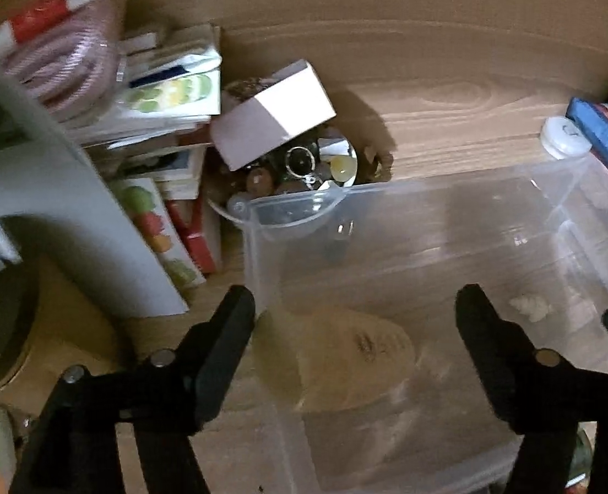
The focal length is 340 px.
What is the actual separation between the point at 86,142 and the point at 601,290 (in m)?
0.353

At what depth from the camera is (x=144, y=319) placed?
22.7cm

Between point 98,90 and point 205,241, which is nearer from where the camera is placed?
point 98,90

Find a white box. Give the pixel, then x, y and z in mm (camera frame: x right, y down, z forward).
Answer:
(274,117), at (-18, -73, 183)

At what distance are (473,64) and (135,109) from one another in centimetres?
27.2

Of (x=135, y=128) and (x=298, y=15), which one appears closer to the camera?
(x=135, y=128)

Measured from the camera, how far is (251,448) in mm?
176

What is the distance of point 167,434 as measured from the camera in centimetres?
6.1

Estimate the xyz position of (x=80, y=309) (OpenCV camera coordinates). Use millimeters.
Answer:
(-122, 37, 152)

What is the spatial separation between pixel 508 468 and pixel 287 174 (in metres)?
0.236

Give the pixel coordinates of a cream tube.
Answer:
[357,353]

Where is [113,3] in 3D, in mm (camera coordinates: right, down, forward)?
(-110, -122, 125)

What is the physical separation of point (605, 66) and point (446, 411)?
41.9 cm

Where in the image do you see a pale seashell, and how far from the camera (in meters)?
[527,308], 0.203 meters

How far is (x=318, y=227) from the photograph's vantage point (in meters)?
0.212

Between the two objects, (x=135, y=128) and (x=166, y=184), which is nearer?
(x=135, y=128)

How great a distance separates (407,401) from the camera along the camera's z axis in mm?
186

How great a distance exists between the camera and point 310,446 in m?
0.175

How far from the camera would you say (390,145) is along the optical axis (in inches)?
11.93

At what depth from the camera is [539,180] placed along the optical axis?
20.1cm
